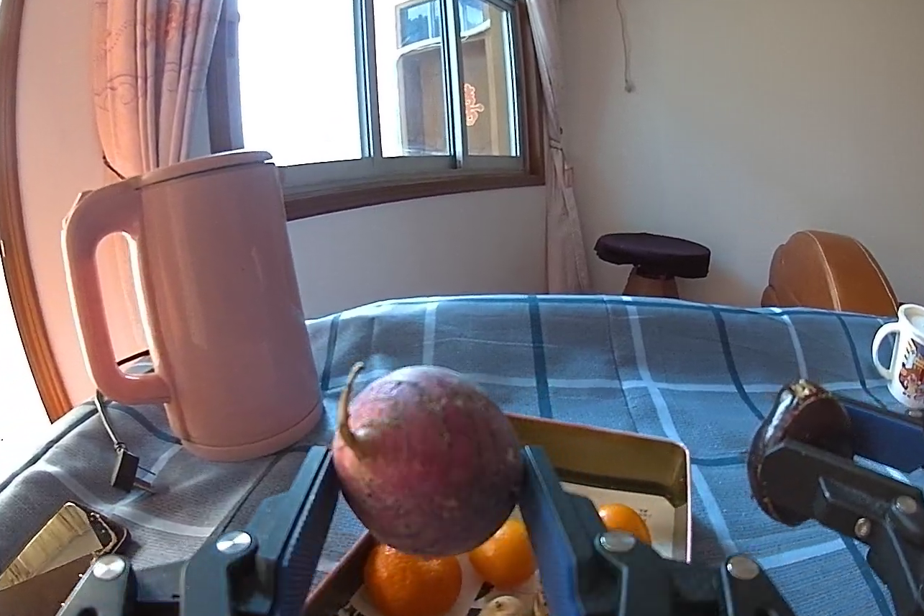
Which side edge, right or left, would the kettle leave the frame through if it took the shortest horizontal path out?
a) left
b) right
a

Would pulling the red fruit near (428, 458) toward the kettle mean dragging it to the left in the image?
a) no
b) yes
b

From a fixed spot the same distance from both, which of the kettle or the red fruit near (428, 458) would need more zoom to fill the frame?
a) the red fruit
b) the kettle
a

Suppose the robot's fingers can barely span the kettle. Would they span the red fruit near (428, 458)?
a) no
b) yes
b

Pulled directly away from the camera, would the kettle lead the way ahead of the red fruit near (428, 458)?
a) yes
b) no
a

